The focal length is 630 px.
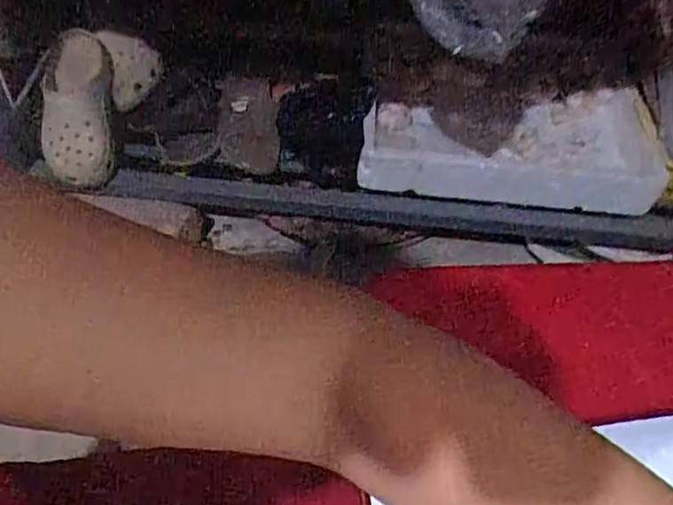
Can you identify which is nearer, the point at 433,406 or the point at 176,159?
the point at 433,406

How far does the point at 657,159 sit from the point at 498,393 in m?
0.845

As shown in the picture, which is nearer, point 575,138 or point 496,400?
point 496,400

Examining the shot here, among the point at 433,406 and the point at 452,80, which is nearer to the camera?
the point at 433,406

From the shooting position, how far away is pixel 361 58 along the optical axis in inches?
30.59

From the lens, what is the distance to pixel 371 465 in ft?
0.828

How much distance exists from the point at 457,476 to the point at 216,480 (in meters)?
0.234

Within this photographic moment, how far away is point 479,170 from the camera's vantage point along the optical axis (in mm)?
918

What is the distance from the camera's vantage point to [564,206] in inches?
37.42

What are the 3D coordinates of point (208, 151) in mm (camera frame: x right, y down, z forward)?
(-191, -151, 928)

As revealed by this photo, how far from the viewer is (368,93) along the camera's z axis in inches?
34.29

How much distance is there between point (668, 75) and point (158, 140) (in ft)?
2.505

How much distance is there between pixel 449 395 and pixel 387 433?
3.0 centimetres

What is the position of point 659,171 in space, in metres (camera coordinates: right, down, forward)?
(0.469, -0.117, 0.938)

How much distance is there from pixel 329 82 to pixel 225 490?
1.846 ft

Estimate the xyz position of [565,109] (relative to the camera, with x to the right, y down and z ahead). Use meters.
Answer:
(0.361, -0.226, 1.012)

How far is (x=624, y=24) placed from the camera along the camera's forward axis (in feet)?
3.104

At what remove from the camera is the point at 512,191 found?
3.100 ft

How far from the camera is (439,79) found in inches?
35.00

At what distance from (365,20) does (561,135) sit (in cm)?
46.9

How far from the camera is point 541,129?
39.71 inches

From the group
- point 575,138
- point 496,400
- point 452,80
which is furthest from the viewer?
point 575,138

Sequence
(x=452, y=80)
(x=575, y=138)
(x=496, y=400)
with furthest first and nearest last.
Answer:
(x=575, y=138) > (x=452, y=80) > (x=496, y=400)
